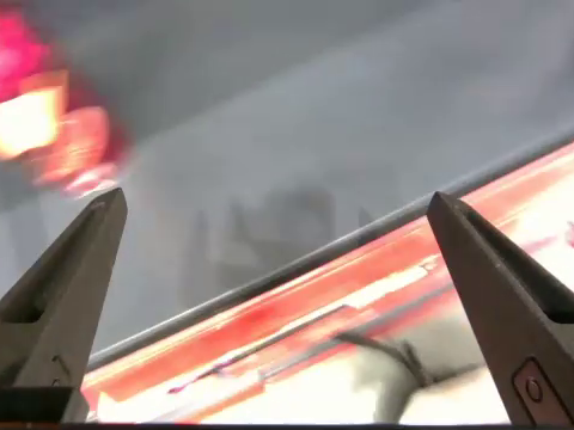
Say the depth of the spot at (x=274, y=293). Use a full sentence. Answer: The z-distance from the camera to the spot at (x=274, y=293) is 24 cm.
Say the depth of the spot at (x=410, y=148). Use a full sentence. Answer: The z-distance from the camera to the spot at (x=410, y=148) is 27 cm.
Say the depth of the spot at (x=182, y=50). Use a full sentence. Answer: The z-distance from the camera to the spot at (x=182, y=50) is 33 cm.
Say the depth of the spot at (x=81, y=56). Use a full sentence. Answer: The z-distance from the camera to the spot at (x=81, y=56) is 34 cm.
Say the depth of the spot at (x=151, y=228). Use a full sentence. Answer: The z-distance from the camera to the spot at (x=151, y=228) is 27 cm.
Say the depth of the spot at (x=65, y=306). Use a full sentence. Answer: The z-distance from the camera to the spot at (x=65, y=306) is 8 cm.
